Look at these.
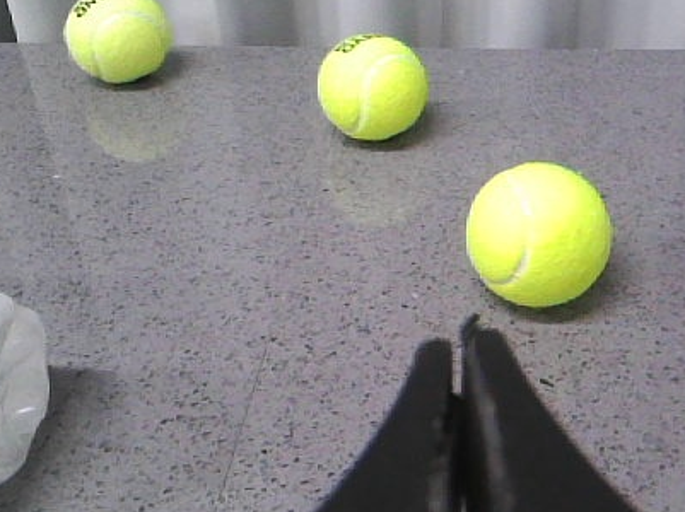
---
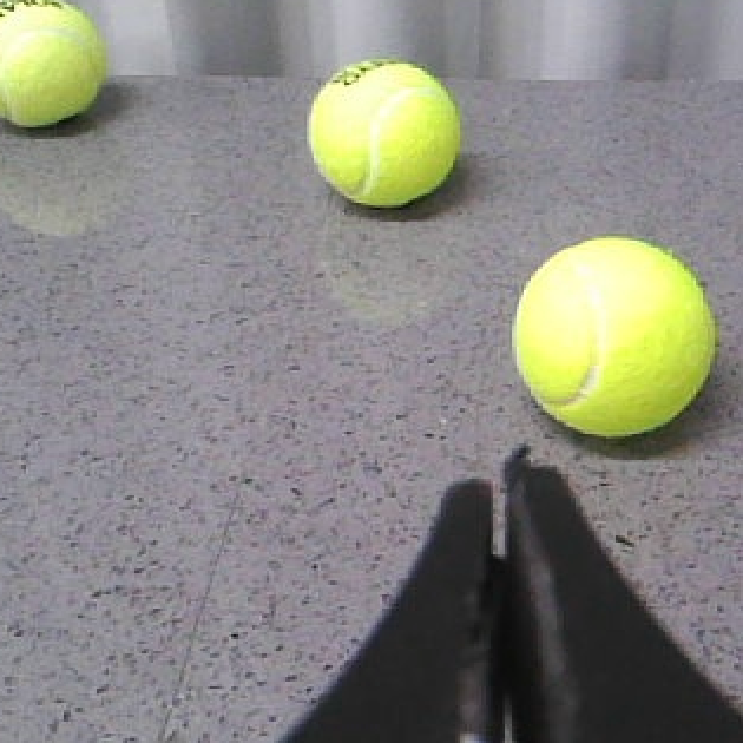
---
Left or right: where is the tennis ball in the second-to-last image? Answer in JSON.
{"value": "right"}
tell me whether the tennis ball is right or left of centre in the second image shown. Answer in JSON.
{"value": "right"}
